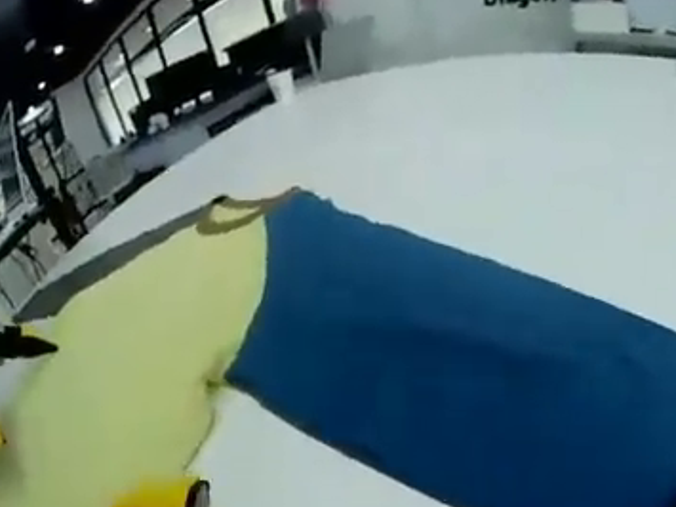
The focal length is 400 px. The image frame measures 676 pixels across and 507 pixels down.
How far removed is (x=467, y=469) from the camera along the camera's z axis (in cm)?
12.1

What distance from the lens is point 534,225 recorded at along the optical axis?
227mm

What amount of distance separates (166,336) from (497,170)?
0.931 ft

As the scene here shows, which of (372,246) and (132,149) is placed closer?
(372,246)

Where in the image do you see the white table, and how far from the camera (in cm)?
[604, 155], 27.9 cm

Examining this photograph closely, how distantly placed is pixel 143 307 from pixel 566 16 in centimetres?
257.3

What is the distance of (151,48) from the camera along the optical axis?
4.61 meters

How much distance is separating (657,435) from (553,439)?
0.132 feet

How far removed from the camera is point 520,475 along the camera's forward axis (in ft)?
0.36

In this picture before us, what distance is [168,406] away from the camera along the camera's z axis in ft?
0.69

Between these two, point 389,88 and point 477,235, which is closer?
point 477,235

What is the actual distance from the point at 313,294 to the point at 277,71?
2775 millimetres

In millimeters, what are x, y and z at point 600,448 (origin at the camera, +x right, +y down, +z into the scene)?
(88, 66, 104)

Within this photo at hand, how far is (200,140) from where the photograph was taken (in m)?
2.29

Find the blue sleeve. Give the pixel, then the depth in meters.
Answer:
(566, 393), 0.128 meters

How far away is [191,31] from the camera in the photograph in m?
4.14

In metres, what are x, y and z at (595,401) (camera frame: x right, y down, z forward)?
(0.094, 0.054, 0.120)

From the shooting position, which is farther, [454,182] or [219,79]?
[219,79]

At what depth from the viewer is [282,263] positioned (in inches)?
11.29
